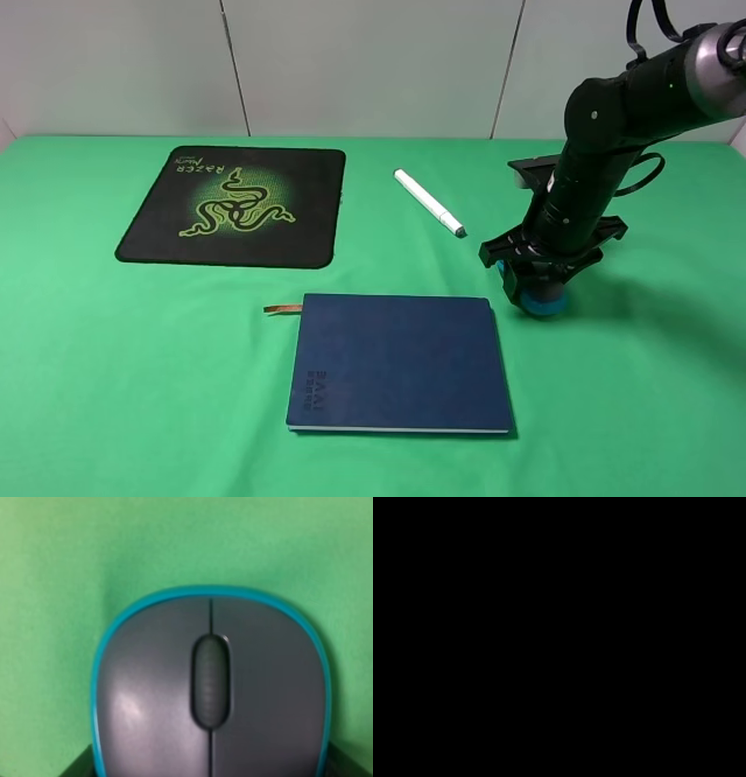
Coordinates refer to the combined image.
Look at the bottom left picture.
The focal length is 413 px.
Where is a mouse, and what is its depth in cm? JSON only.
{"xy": [210, 708], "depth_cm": 9.8}
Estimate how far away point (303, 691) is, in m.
0.103
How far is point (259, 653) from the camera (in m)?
0.102
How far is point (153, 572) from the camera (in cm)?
11.8
